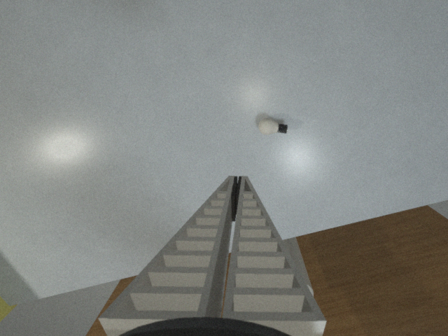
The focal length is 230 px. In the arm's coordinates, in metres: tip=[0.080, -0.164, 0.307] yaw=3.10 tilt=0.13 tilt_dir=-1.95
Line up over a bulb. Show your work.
Bulb: pixel (271, 127)
Going straight down, the gripper lands at: (242, 118)
Error right in the image ≈ 0.049 m
Error up in the image ≈ -0.010 m
Image right, in the arm's axes = (cos(yaw), sin(yaw)) = (cos(3.10), sin(3.10)) = (-0.999, 0.042)
Image up, in the arm's axes = (-sin(yaw), cos(yaw)) = (-0.042, -0.999)
Move = error right × image right + error up × image up = 0.049 × (-0.999, 0.042) + (-0.010) × (-0.042, -0.999) = (-0.049, 0.012) m
Goal = tip + move = (0.080, -0.164) + (-0.049, 0.012) = (0.031, -0.152) m
Distance to move = √((-0.049)² + 0.012²) = 0.050 m
Lined up before moving (within 0.02 m)? 0.050 ≥ 0.02, so no
